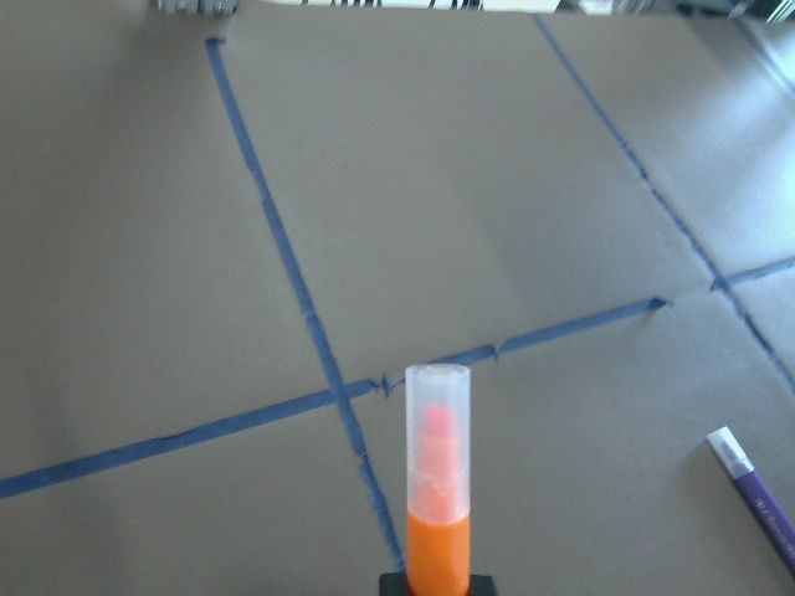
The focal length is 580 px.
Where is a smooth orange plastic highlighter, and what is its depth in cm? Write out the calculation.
Position in the image: (437, 388)
Endpoints: (408, 480), (469, 480)
Size in the image = 469 - 408 = 61 px
True size ≈ 1.4 cm
Depth = focal length × true size / size in the image = 580 × 1.4 / 61 = 13.3 cm
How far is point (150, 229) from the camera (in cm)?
40.0
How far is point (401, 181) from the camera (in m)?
0.499
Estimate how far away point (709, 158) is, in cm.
67.2
